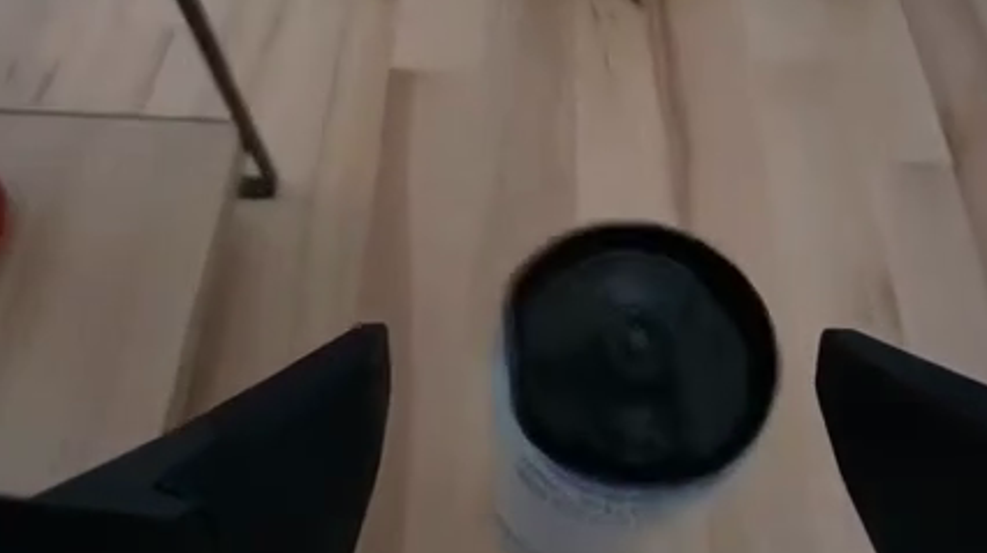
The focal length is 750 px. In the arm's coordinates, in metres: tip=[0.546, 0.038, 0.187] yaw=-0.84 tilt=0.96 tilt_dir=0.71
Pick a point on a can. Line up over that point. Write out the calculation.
Can: pixel (633, 387)
Where the gripper would land: (603, 439)
Offset right in the image ~ 0.006 m
Offset up in the image ~ 0.010 m
Image right, in the arm's axes = (cos(yaw), sin(yaw)) = (cos(-0.84), sin(-0.84)) = (0.667, -0.745)
Image up, in the arm's axes = (-sin(yaw), cos(yaw)) = (0.745, 0.667)
Move = offset right * image right + offset up * image up = 0.006 * (0.667, -0.745) + 0.010 * (0.745, 0.667) = (0.011, 0.002) m
Goal = tip + move = (0.546, 0.038) + (0.011, 0.002) = (0.557, 0.040) m
Distance to move = sqrt(0.011**2 + 0.002**2) = 0.011 m
Already lined up (within 0.02 m)? 0.011 < 0.02, so yes
